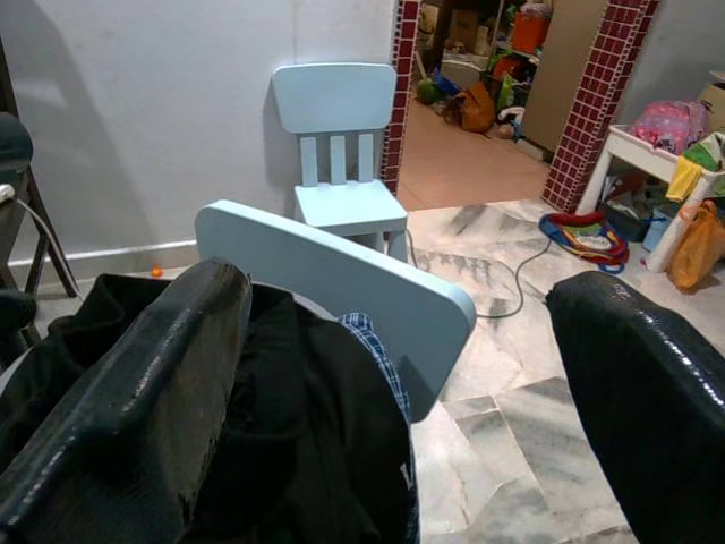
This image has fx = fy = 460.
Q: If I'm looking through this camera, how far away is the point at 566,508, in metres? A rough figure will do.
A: roughly 0.99 m
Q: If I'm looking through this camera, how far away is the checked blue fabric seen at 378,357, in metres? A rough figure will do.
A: roughly 0.42 m
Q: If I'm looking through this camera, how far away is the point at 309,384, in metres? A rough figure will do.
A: roughly 0.37 m
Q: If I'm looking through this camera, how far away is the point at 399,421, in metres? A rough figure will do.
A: roughly 0.37 m
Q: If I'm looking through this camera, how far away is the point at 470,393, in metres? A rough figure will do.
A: roughly 1.21 m
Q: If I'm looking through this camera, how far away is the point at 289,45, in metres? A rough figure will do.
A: roughly 1.29 m
